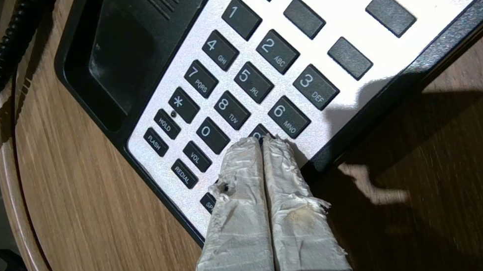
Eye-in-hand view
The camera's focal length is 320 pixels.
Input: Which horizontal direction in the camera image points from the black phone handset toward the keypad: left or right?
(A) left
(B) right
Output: B
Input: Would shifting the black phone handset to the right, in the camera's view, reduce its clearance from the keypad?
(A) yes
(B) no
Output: A
